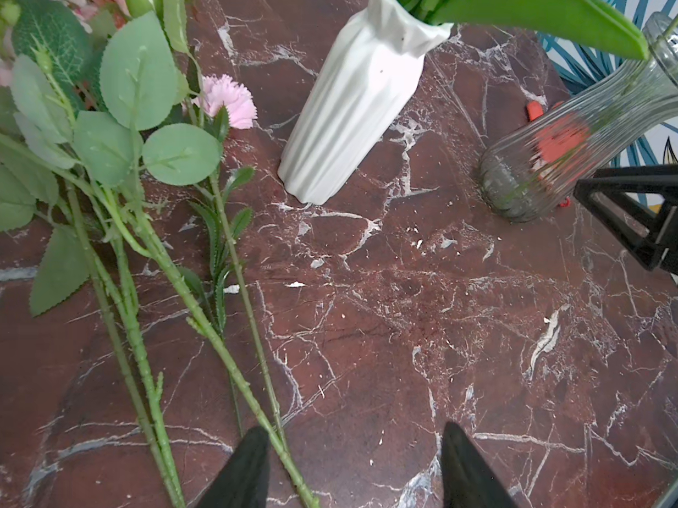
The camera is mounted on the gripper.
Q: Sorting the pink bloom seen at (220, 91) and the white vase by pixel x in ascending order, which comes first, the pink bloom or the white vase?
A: the pink bloom
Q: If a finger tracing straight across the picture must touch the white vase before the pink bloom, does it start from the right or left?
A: right
